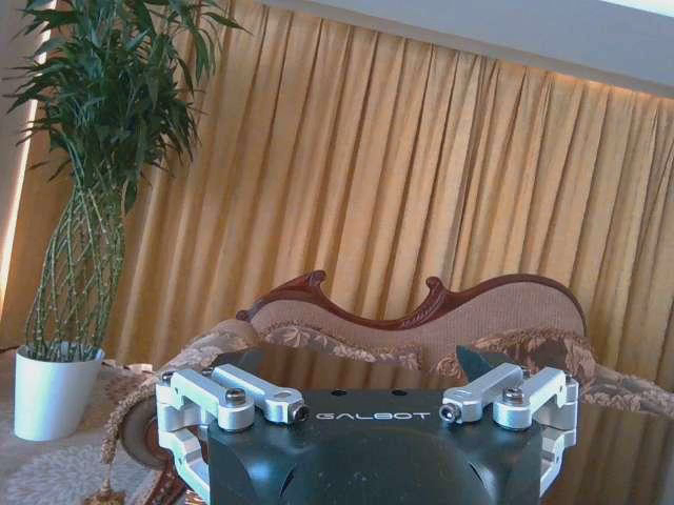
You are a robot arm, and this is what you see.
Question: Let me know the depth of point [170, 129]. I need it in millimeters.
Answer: It's about 2010 millimeters away.

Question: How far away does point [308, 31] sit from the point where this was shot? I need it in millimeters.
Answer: Point [308, 31] sits about 2461 millimeters away.

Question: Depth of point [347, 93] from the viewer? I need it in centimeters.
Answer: The depth is 248.5 centimeters.

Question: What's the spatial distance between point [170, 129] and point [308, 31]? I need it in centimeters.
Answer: My estimate is 107.0 centimeters.

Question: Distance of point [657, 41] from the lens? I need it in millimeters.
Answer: I'd estimate 1927 millimeters.

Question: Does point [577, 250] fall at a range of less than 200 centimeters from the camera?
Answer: No.

